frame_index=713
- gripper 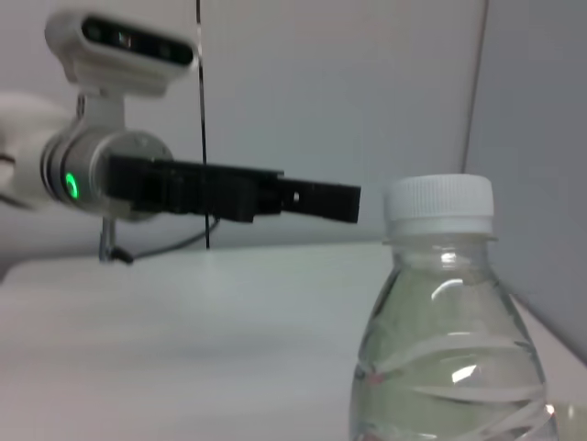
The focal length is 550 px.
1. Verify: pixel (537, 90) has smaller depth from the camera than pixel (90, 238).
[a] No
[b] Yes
[b]
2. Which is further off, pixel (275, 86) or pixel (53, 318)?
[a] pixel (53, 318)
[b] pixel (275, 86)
[b]
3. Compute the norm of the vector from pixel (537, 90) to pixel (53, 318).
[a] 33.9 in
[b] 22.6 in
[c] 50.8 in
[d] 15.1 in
[b]
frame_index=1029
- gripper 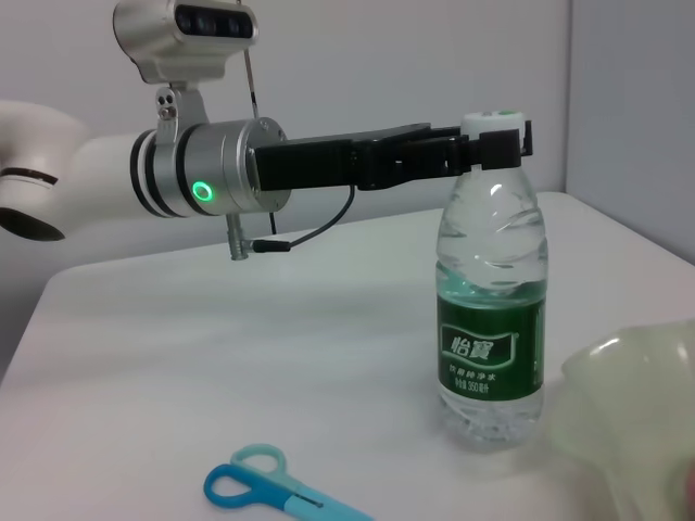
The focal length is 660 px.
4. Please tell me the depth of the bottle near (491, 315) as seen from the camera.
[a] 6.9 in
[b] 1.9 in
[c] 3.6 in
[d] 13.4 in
[d]
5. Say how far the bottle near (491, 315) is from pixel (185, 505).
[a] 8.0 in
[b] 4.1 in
[a]
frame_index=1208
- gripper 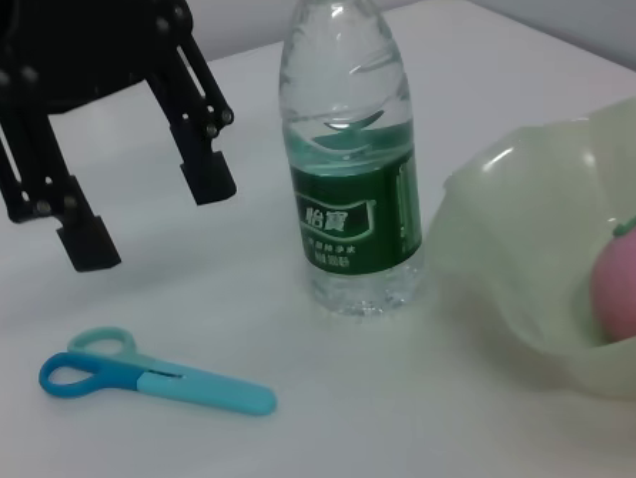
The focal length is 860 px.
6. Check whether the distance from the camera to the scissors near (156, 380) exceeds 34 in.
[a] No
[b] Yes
[a]
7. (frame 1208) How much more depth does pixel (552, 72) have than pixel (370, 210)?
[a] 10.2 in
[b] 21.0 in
[a]
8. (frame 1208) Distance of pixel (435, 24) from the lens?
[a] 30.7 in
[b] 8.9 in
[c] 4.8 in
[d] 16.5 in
[a]
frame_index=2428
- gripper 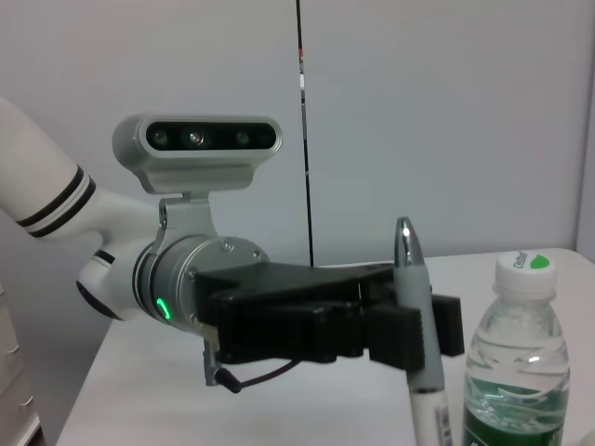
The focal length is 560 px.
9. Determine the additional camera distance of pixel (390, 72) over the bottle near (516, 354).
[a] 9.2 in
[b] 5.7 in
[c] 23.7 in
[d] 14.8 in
[d]
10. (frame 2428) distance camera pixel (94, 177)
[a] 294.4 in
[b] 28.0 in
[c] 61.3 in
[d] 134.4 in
[b]
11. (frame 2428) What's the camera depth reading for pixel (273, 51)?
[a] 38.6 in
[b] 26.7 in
[b]
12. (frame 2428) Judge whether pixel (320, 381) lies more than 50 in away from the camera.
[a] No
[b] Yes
[a]
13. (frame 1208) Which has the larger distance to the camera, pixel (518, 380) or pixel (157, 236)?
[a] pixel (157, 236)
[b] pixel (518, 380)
[a]
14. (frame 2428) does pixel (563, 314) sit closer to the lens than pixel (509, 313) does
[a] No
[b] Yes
[a]
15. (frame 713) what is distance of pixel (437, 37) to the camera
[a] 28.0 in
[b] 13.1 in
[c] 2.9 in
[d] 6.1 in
[a]
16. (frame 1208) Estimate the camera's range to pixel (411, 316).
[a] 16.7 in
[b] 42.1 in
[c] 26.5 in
[a]
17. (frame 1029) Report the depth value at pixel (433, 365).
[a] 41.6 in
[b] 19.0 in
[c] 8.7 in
[b]
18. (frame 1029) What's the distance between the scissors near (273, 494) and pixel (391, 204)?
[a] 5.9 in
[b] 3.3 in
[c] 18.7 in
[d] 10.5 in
[c]
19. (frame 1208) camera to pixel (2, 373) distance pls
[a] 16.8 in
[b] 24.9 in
[a]
